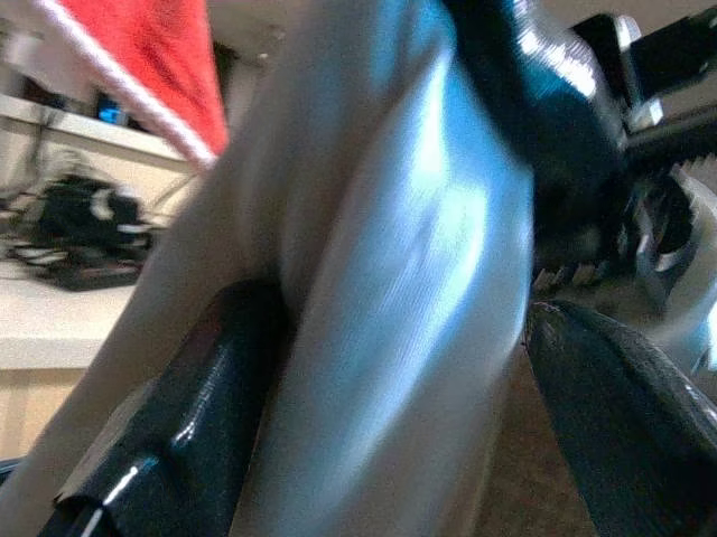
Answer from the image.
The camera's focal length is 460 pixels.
garment (x, y) ... (391, 337)
